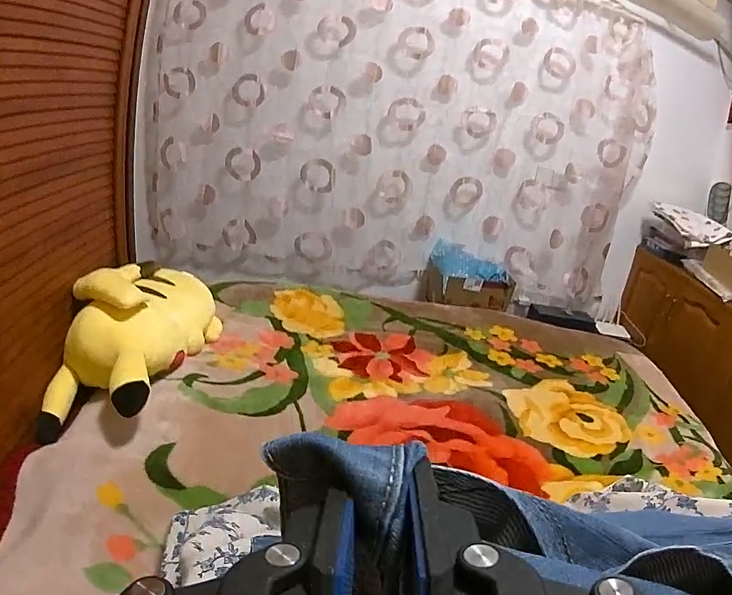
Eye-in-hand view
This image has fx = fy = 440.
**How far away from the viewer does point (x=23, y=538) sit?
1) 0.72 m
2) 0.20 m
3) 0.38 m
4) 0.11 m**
3) 0.38 m

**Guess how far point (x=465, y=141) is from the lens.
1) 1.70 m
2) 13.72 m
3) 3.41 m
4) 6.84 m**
1) 1.70 m

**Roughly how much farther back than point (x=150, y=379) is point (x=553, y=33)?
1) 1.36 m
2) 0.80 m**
2) 0.80 m

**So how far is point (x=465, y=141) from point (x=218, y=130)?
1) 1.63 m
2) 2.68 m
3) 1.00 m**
3) 1.00 m

